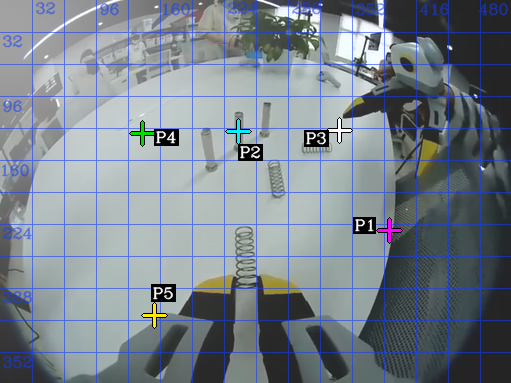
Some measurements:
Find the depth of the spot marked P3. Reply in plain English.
The camera's distance to the spot marked P3 comes out to 30 centimetres.

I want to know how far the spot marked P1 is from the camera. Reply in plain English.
The spot marked P1 has a depth from the camera of 17 centimetres.

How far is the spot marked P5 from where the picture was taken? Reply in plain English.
Seen from the camera, the spot marked P5 lies at a depth of 11 centimetres.

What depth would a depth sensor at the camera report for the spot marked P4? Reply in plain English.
The spot marked P4 sits 28 centimetres from the camera.

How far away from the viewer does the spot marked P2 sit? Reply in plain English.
The spot marked P2 sits 22 centimetres from the camera.

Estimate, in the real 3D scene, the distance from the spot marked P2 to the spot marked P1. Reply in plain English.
The straight-line distance between the spot marked P2 and the spot marked P1 is 25 centimetres.

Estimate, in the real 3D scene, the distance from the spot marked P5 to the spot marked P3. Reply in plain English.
The distance separating the spot marked P5 and the spot marked P3 is roughly 43 centimetres.

